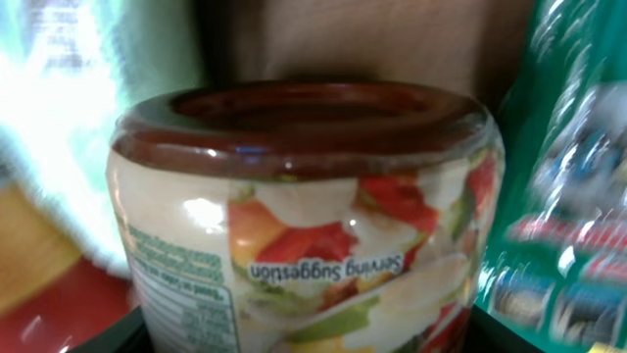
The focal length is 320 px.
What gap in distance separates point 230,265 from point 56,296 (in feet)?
0.403

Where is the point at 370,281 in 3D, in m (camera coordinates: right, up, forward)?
(0.009, -0.016, 0.046)

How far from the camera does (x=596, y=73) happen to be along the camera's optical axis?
0.073m

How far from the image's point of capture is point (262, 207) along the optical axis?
0.043 metres

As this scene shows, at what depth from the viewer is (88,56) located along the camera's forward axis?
0.082m

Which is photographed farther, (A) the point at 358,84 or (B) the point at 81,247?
(B) the point at 81,247

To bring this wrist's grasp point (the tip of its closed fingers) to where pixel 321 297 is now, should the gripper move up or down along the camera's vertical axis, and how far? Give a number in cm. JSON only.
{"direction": "up", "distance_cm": 1.7}

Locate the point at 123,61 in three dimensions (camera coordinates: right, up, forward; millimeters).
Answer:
(-48, 30, 82)

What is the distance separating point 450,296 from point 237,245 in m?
0.038

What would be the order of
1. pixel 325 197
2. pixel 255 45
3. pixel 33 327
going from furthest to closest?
pixel 33 327
pixel 255 45
pixel 325 197

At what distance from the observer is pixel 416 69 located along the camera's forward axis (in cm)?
8.7

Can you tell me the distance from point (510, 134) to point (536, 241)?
0.114 ft

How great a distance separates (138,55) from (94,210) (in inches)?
2.52

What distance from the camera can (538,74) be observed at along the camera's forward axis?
7.7 centimetres

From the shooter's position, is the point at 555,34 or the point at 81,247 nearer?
the point at 555,34

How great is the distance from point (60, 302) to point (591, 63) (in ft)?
0.616

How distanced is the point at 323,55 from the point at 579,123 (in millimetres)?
68

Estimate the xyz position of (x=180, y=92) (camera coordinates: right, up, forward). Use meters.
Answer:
(-0.036, 0.023, 0.089)

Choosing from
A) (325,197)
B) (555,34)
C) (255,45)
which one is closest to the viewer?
(325,197)

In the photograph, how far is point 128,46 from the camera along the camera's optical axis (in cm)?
8.2

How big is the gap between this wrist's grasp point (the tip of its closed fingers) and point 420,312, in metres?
0.048

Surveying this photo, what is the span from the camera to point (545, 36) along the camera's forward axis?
0.241 feet

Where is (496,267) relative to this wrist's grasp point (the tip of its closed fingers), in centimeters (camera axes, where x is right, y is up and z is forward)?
(6.1, 0.5, 0.9)

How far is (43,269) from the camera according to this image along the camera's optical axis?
0.394ft

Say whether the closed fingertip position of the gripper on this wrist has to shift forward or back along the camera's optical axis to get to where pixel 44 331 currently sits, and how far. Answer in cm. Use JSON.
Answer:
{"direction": "forward", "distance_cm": 2.8}

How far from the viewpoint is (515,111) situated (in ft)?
0.273

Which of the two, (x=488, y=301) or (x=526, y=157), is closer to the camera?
(x=526, y=157)
